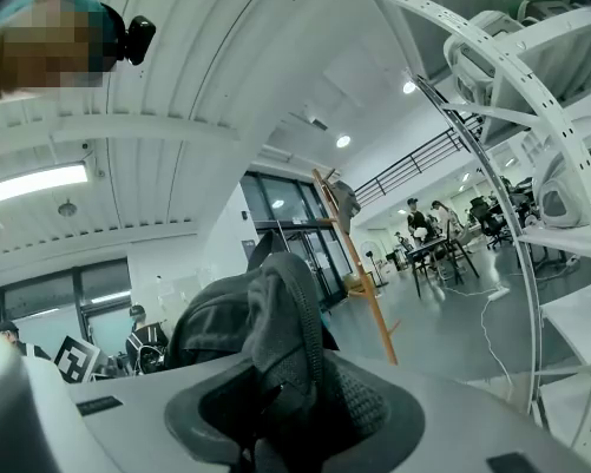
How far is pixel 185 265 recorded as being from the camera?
2.572m

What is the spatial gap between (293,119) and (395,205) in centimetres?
425.1

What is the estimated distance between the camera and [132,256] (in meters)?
2.110

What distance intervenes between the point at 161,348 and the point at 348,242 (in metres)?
1.721

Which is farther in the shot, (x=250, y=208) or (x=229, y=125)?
(x=250, y=208)

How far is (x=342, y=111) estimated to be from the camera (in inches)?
188.22

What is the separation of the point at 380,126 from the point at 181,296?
7.408 m

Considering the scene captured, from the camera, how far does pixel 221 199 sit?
2379 millimetres

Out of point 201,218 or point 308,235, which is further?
point 308,235

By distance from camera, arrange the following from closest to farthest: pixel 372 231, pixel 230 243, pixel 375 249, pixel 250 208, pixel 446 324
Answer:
pixel 446 324 → pixel 230 243 → pixel 250 208 → pixel 375 249 → pixel 372 231

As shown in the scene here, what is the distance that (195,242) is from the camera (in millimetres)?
2861

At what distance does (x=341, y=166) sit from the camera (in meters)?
7.099

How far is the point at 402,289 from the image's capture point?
337.6 cm

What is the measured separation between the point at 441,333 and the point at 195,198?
11.121 ft

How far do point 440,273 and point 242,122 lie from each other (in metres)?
3.944

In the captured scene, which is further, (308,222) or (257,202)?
(308,222)

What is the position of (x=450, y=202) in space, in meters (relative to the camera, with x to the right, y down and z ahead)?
(5.658, -1.435, 5.384)

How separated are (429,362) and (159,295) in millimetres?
2874

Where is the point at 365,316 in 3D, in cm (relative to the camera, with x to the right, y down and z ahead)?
(118.6, 133.2, 268.7)

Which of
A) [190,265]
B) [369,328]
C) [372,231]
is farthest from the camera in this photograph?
[372,231]

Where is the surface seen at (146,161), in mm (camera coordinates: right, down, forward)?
(-1534, -838, 1505)

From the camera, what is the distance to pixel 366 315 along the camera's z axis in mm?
2745

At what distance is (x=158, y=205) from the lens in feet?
7.125
